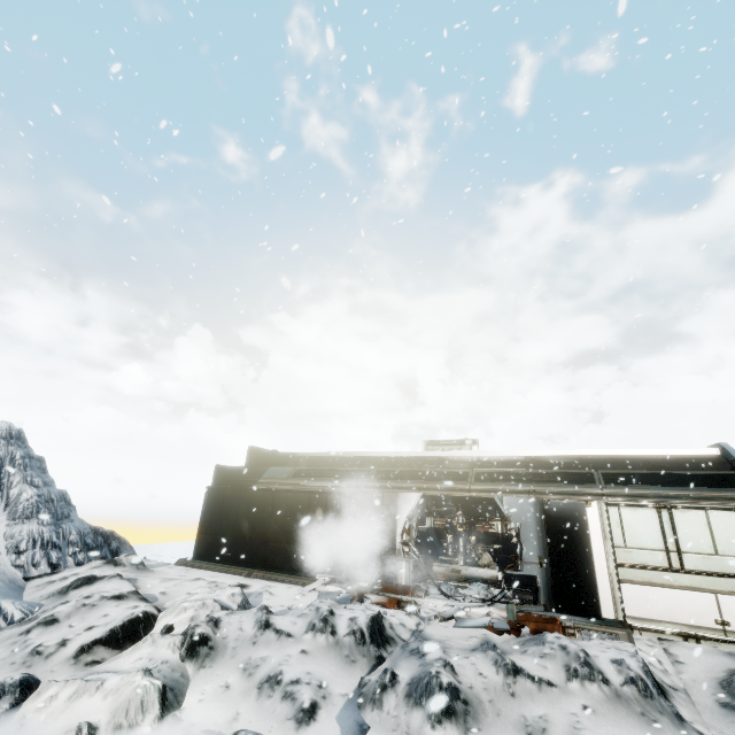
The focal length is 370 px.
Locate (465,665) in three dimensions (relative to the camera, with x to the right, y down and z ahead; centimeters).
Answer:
(174, 529, 653)

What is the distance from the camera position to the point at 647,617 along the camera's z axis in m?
8.59

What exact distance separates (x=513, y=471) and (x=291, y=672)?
27.3 feet

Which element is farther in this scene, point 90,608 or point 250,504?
point 250,504

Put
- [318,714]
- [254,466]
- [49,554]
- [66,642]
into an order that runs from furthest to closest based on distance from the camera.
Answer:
[254,466] → [49,554] → [66,642] → [318,714]

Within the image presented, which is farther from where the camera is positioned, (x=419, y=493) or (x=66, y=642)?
(x=419, y=493)

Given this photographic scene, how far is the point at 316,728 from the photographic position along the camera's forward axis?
5.62 meters

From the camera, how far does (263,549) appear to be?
13367mm

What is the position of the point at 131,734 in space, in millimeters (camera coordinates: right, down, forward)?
(-3587, 5577, 5586)

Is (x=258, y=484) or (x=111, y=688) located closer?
(x=111, y=688)

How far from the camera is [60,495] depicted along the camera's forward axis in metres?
14.0

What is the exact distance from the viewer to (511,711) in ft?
18.8

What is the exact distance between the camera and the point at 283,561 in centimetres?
1289

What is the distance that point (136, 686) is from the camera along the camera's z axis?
19.7 feet

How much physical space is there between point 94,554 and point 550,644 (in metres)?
14.9

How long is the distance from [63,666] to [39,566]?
260 inches

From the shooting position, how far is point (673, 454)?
11.9 meters

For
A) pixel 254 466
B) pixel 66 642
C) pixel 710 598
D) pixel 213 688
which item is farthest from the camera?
pixel 254 466

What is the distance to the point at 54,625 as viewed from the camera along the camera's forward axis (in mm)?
8031

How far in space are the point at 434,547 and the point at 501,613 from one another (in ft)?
33.5

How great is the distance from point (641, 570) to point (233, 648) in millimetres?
9474

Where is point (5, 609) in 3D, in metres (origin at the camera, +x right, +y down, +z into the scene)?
(-8.76, 5.84, 8.88)

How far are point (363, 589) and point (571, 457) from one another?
8.18m
